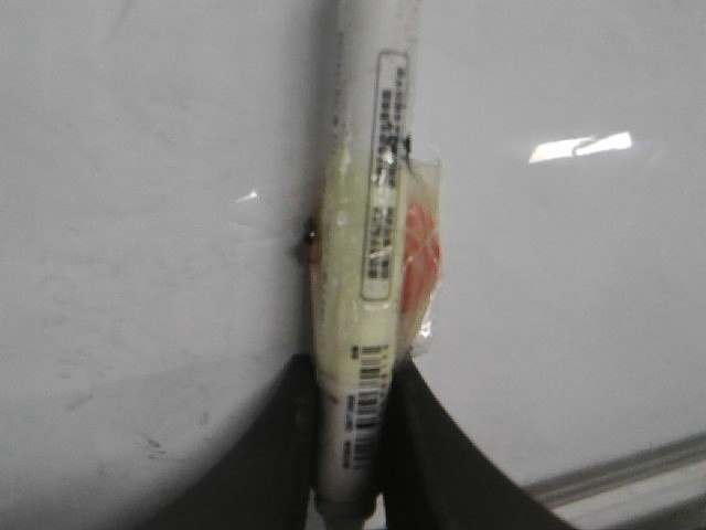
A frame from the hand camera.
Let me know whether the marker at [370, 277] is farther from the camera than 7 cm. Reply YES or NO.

YES

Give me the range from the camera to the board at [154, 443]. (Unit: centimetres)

Close to 10.8 cm.

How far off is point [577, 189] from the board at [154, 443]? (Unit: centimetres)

10.7 cm or so.

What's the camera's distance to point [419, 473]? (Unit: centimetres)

Roughly 7.4 cm from the viewpoint.

